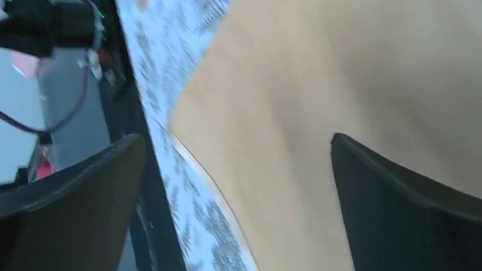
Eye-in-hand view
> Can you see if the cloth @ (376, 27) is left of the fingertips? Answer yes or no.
no
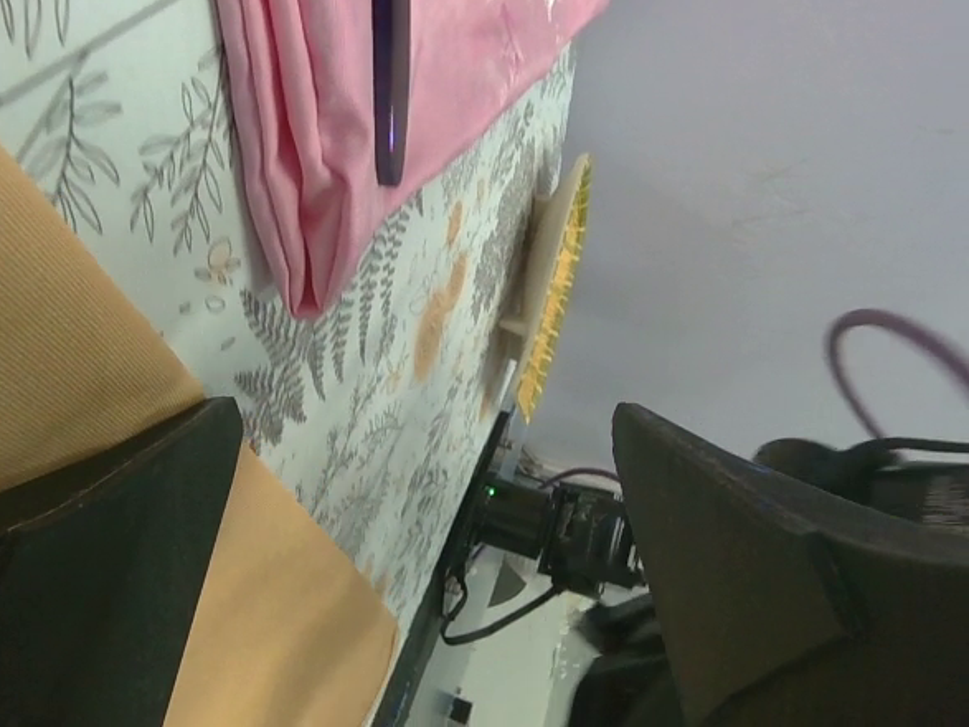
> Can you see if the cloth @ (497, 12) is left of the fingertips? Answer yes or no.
no
